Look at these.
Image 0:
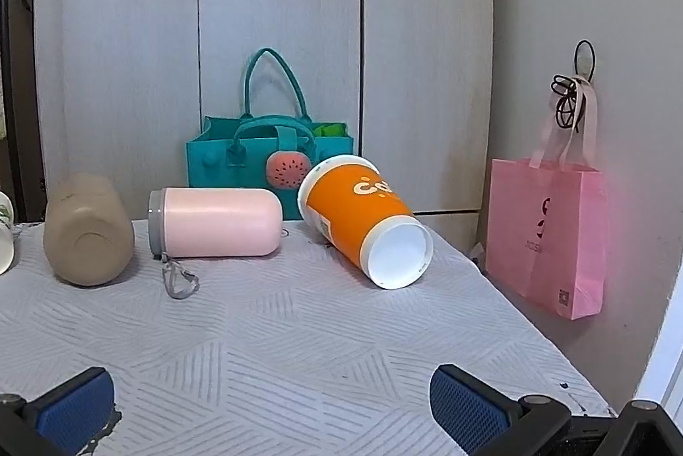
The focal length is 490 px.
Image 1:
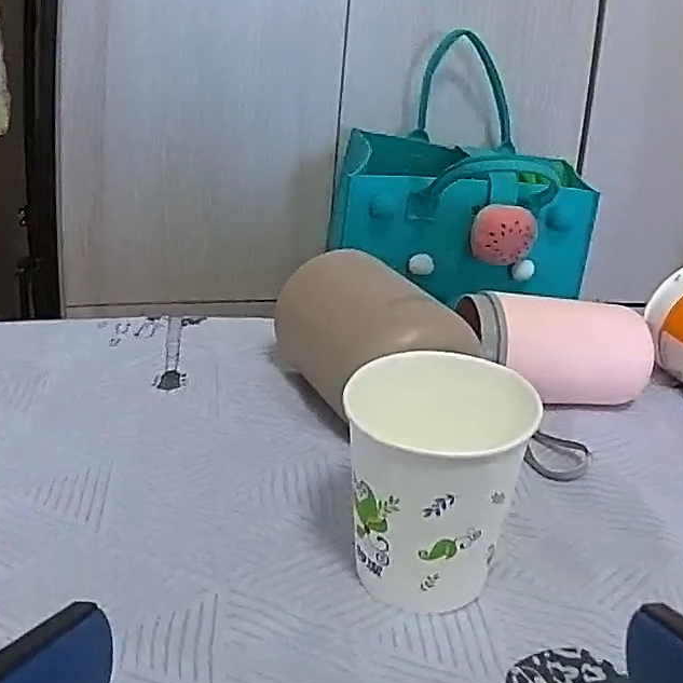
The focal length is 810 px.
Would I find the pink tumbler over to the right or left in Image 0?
Left
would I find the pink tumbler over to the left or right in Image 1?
Right
